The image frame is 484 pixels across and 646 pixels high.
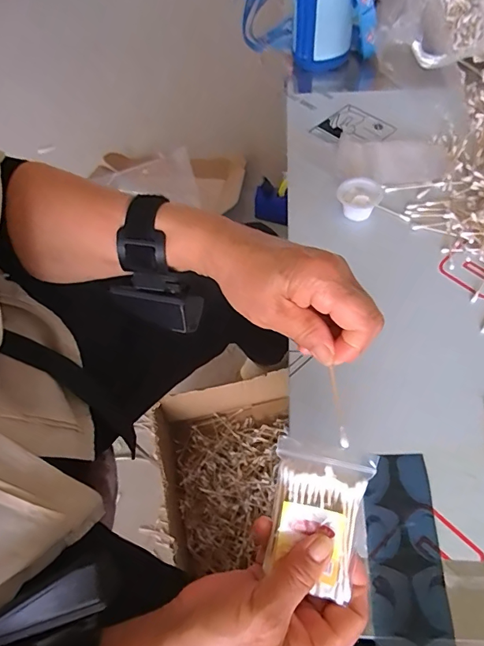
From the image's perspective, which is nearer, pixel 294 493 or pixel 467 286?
pixel 294 493

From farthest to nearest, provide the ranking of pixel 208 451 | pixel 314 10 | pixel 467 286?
pixel 208 451
pixel 314 10
pixel 467 286

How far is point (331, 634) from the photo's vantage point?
22.9 centimetres

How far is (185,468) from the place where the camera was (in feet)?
2.649

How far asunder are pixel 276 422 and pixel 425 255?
0.467 meters

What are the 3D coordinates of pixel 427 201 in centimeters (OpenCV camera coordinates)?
(23.6, -14.9, 55.3)

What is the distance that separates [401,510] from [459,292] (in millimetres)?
255

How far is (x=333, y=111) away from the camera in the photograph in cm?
68.4

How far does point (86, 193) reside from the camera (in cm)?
31.6

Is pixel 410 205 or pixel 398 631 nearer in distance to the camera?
pixel 398 631

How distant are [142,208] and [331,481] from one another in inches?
8.90

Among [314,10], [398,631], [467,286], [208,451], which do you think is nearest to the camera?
[398,631]

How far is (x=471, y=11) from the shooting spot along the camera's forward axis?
625 mm

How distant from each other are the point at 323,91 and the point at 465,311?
17.75 inches

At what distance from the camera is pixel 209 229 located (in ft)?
0.972

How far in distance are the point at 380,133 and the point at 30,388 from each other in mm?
580

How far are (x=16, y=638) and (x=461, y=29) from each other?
2.813ft

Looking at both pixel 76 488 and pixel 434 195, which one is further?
pixel 434 195

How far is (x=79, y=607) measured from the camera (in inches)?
9.43

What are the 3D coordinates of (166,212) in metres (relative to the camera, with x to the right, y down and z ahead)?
(-0.050, -0.073, 0.306)

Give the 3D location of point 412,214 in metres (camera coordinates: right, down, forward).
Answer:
(0.217, -0.133, 0.550)

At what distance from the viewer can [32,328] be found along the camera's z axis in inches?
14.26

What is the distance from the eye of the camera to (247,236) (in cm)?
28.9
